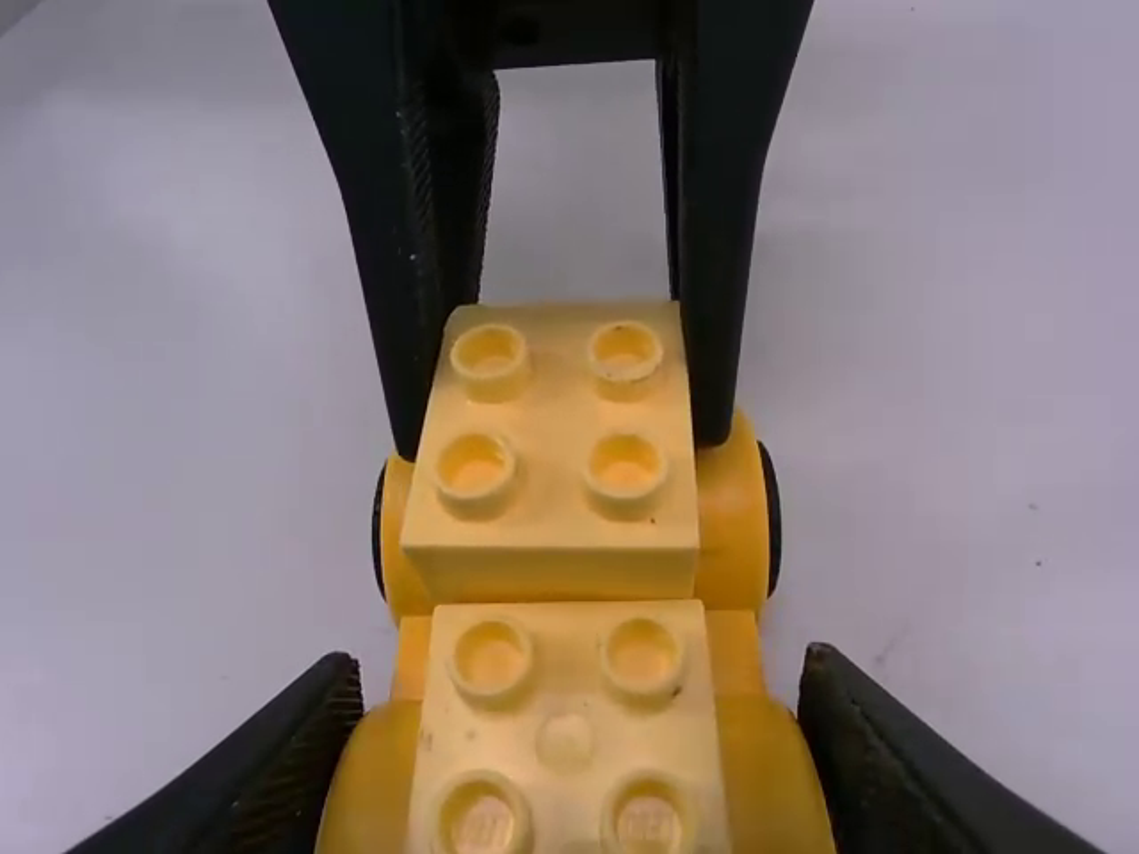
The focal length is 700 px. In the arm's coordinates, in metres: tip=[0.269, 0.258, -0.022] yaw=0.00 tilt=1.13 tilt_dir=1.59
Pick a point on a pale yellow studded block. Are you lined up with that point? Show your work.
Pale yellow studded block: at (552, 454)
Where the gripper would land, going straight down: (576, 691)
Offset right in the image ≈ -0.001 m
Offset up in the image ≈ 0.017 m
Image right, in the arm's axes = (cos(yaw), sin(yaw)) = (cos(0.00), sin(0.00)) = (1.000, 0.000)
Image up, in the arm's axes = (-sin(yaw), cos(yaw)) = (0.000, 1.000)
Move = offset right × image right + offset up × image up = -0.001 × (1.000, 0.000) + 0.017 × (0.000, 1.000) = (-0.001, 0.017) m
Target = tip + move = (0.269, 0.258) + (-0.001, 0.017) = (0.268, 0.275) m
Length of the move = √((-0.001)² + 0.017²) = 0.017 m
Lined up (within 0.02 m)? 0.017 < 0.02, so yes
